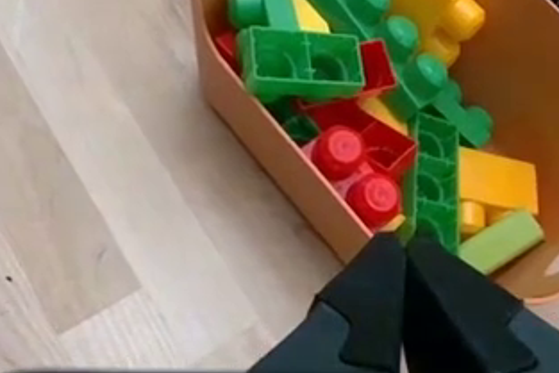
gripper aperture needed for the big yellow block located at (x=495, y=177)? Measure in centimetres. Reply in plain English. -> I'd estimate 3.7cm.
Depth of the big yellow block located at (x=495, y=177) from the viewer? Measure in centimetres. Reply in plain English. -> Roughly 38.9cm.
